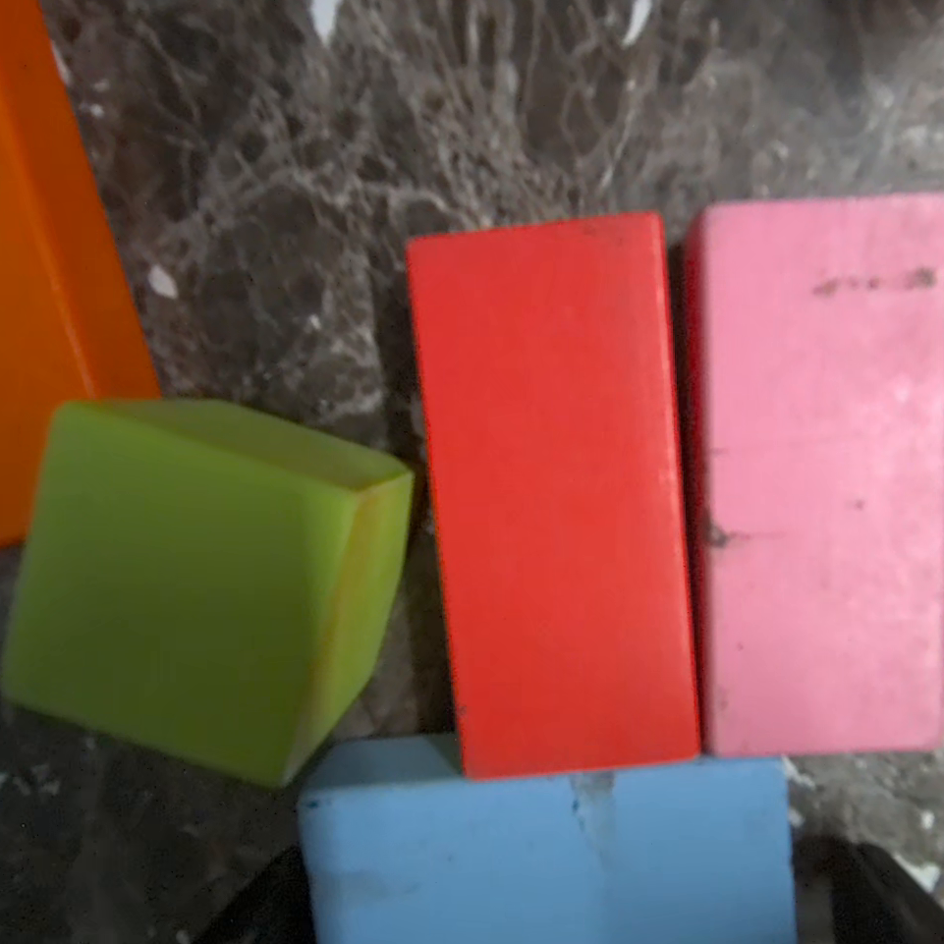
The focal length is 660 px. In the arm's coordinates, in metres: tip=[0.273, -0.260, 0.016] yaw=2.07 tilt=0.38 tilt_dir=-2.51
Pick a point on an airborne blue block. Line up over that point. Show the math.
Airborne blue block: pixel (594, 883)
Going straight down, the gripper lands at: (569, 873)
Gap right in the picture ≈ 0.004 m
Gap up in the picture ≈ 0.006 m
Picture right, in the arm's axes = (cos(yaw), sin(yaw)) = (cos(2.07), sin(2.07)) = (-0.479, 0.878)
Picture up, in the arm's axes = (-sin(yaw), cos(yaw)) = (-0.878, -0.479)
Move = gap right × picture right + gap up × picture up = 0.004 × (-0.479, 0.878) + 0.006 × (-0.878, -0.479) = (-0.007, 0.001) m
Target = tip + move = (0.273, -0.260) + (-0.007, 0.001) = (0.266, -0.259) m
Length of the move = √((-0.007)² + 0.001²) = 0.007 m
Lined up already (within 0.02 m)? 0.007 < 0.02, so yes
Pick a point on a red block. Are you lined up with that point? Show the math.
Red block: pixel (541, 306)
Going straight down, the gripper lands at: (569, 873)
Gap right in the picture ≈ -0.002 m
Gap up in the picture ≈ 0.072 m
Picture right, in the arm's axes = (cos(yaw), sin(yaw)) = (cos(2.07), sin(2.07)) = (-0.479, 0.878)
Picture up, in the arm's axes = (-sin(yaw), cos(yaw)) = (-0.878, -0.479)
Move = gap right × picture right + gap up × picture up = -0.002 × (-0.479, 0.878) + 0.072 × (-0.878, -0.479) = (-0.062, -0.036) m
Target = tip + move = (0.273, -0.260) + (-0.062, -0.036) = (0.211, -0.296) m
Length of the move = √((-0.062)² + (-0.036)²) = 0.072 m
Lined up (within 0.02 m)? 0.072 ≥ 0.02, so no
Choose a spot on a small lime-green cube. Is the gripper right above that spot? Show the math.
Small lime-green cube: pixel (207, 581)
Going straight down, the gripper lands at: (569, 873)
Gap right in the picture ≈ -0.033 m
Gap up in the picture ≈ 0.045 m
Picture right, in the arm's axes = (cos(yaw), sin(yaw)) = (cos(2.07), sin(2.07)) = (-0.479, 0.878)
Picture up, in the arm's axes = (-sin(yaw), cos(yaw)) = (-0.878, -0.479)
Move = gap right × picture right + gap up × picture up = -0.033 × (-0.479, 0.878) + 0.045 × (-0.878, -0.479) = (-0.024, -0.051) m
Target = tip + move = (0.273, -0.260) + (-0.024, -0.051) = (0.249, -0.311) m
Length of the move = √((-0.024)² + (-0.051)²) = 0.056 m
Lined up (within 0.02 m)? 0.056 ≥ 0.02, so no
